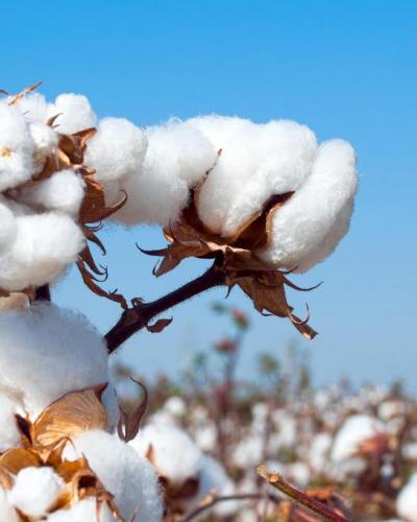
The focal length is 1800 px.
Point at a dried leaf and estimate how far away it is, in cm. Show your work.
Pixel: (70, 417)
Edge pixels: (32, 436), (105, 385)
Apparent size = √((105 - 32)² + (436 - 385)²) = 89 px
True size ≈ 2.8 cm
Depth = focal length × true size / apparent size = 1800 × 2.8 / 89 = 56.6 cm
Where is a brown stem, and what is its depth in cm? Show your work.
Pixel: (158, 307)
Edge pixels: (104, 338), (221, 270)
Apparent size = √((221 - 104)² + (338 - 270)²) = 135 px
True size ≈ 4.6 cm
Depth = focal length × true size / apparent size = 1800 × 4.6 / 135 = 61.3 cm
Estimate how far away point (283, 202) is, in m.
0.595
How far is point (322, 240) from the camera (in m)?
0.596
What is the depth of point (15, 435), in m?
0.561
